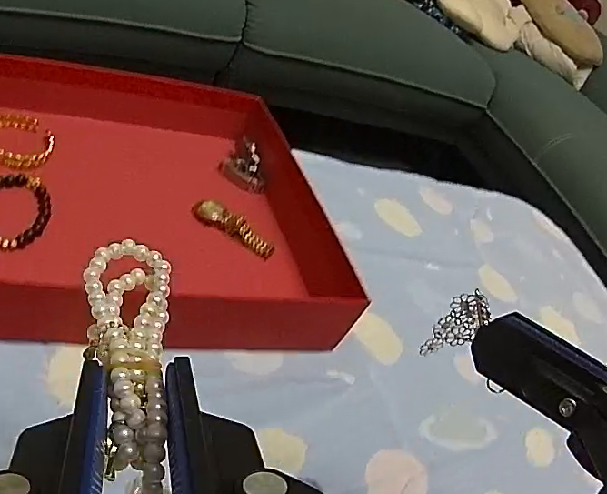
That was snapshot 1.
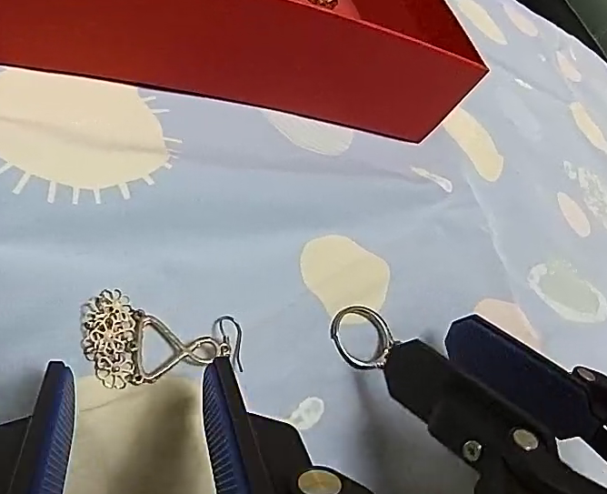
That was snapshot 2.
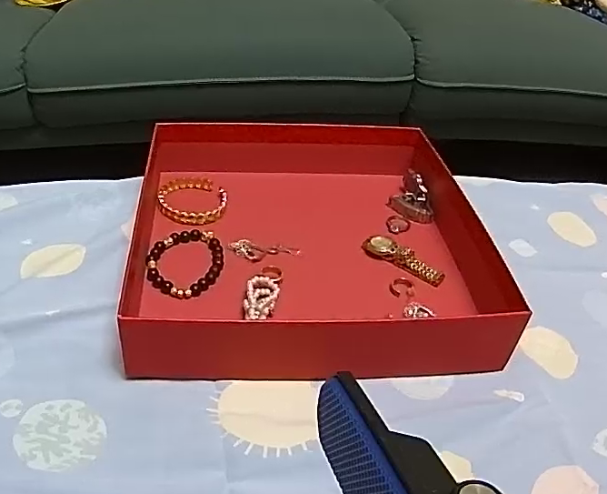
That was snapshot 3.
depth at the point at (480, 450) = 0.30 metres.
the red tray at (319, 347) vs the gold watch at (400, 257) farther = The gold watch.
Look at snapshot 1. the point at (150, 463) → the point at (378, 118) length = 1.23 metres.
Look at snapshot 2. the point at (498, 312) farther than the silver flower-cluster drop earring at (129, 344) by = 0.08 metres.
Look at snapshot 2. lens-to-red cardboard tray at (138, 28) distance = 0.16 metres.
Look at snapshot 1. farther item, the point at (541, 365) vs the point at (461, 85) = The point at (461, 85).
